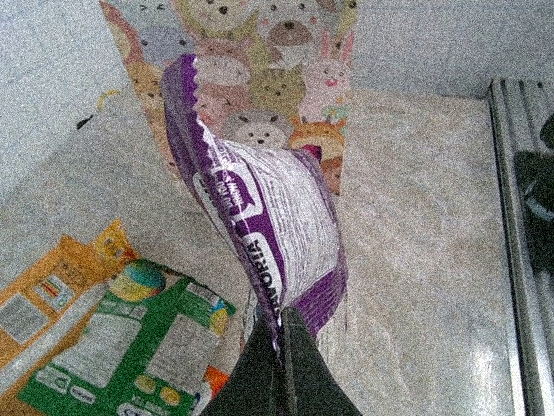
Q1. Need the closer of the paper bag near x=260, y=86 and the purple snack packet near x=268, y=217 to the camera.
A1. the purple snack packet

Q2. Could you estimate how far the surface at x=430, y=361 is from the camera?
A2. about 32.0 centimetres

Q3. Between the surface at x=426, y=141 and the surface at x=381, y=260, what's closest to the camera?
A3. the surface at x=381, y=260

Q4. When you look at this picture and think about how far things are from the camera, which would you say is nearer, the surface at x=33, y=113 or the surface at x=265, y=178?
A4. the surface at x=265, y=178

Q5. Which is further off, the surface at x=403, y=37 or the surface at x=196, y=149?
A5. the surface at x=403, y=37

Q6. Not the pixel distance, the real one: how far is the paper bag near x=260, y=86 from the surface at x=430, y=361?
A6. about 30.0 centimetres

